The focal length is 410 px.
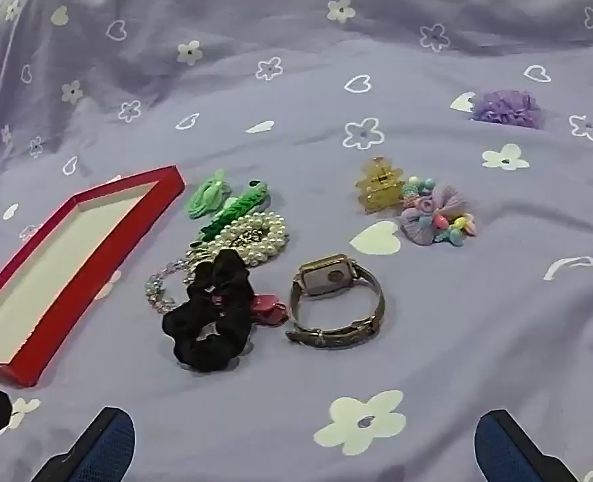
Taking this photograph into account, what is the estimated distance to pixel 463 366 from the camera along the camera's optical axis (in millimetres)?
173

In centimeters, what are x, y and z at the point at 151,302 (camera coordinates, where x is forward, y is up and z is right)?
(30.5, -4.6, -11.3)

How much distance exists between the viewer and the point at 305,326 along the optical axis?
0.804 ft

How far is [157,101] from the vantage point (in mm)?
634

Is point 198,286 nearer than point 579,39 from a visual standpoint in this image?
Yes

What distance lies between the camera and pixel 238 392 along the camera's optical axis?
210 millimetres

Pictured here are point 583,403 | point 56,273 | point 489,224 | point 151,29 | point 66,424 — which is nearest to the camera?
point 583,403

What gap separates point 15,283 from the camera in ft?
1.434

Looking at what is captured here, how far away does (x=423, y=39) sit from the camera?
0.518m

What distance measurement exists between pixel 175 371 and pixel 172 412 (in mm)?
33

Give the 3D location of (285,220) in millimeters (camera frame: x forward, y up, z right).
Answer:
(346, 17, -9)

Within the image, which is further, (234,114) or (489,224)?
(234,114)

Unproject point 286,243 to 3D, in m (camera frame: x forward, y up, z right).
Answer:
(0.320, -0.002, -0.008)

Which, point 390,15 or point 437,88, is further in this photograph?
point 390,15

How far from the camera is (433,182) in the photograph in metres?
0.309

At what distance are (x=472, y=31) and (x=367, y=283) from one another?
0.436 meters

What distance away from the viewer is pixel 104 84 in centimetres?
63.8

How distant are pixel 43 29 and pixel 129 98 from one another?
0.250 metres

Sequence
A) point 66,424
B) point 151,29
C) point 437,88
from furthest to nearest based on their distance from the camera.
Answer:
point 151,29 > point 437,88 > point 66,424

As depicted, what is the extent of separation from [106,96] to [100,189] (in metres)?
0.236

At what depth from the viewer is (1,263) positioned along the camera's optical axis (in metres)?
0.488

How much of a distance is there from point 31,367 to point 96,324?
0.067 metres

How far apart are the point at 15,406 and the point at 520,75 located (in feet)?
2.130
